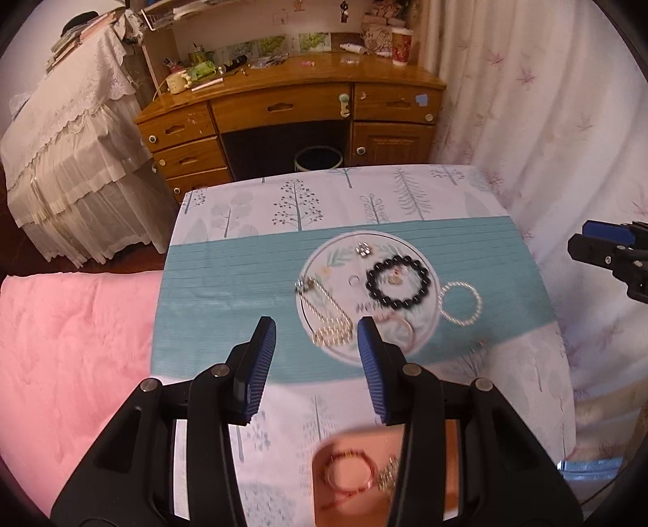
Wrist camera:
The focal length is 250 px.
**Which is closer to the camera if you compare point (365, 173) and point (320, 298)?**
point (320, 298)

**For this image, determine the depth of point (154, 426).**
around 0.049 m

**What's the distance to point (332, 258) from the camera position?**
around 0.374 m

